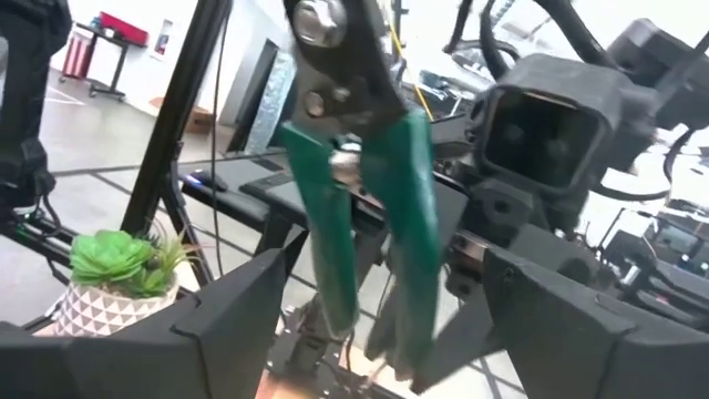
- From the wrist camera, does the handle at x=326, y=195 show up left or right of the gripper?
= left
